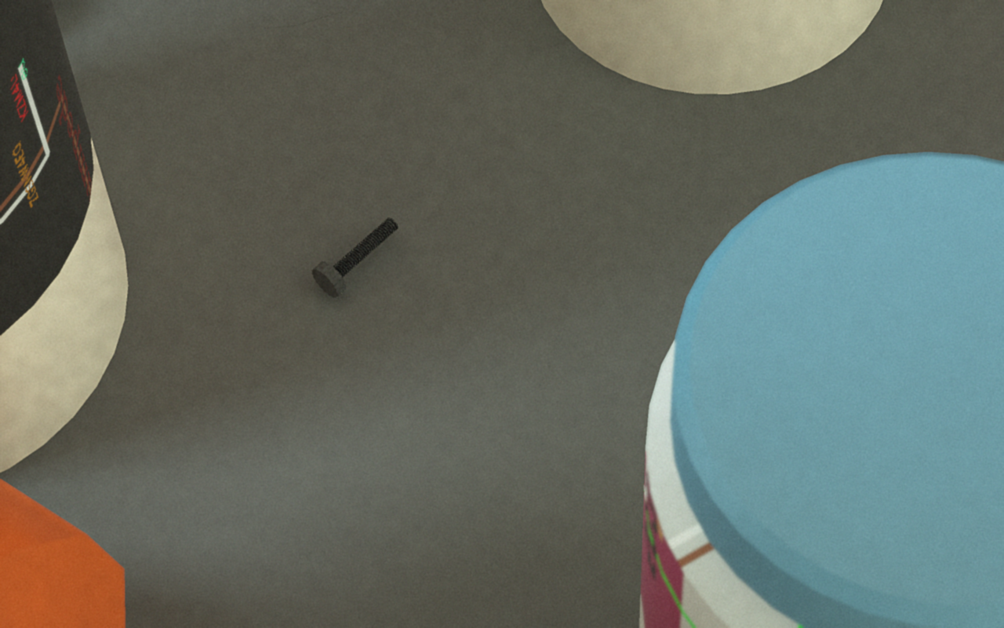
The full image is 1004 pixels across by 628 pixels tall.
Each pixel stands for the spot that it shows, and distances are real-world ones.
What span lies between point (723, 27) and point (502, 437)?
0.302 feet

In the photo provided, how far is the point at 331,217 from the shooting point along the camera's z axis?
0.500 metres

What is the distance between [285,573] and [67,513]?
0.140ft

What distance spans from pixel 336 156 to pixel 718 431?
222mm

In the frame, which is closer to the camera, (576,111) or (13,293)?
(13,293)

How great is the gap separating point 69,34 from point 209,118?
0.038 meters

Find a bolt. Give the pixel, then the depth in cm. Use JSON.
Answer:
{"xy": [336, 272], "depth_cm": 48.5}

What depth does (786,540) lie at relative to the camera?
0.290 m

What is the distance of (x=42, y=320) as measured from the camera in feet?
1.477

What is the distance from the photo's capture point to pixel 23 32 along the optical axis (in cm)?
40.6

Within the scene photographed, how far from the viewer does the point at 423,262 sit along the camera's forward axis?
1.621ft

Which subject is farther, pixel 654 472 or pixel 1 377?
pixel 1 377

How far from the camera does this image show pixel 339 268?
19.22 inches

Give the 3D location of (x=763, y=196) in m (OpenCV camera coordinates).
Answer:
(0.051, -0.023, 0.499)

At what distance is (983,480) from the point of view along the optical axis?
29.4cm

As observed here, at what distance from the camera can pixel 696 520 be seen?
310 millimetres

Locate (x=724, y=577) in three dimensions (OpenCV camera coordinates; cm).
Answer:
(2.7, 3.2, 30.7)

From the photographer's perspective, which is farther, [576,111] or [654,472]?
[576,111]
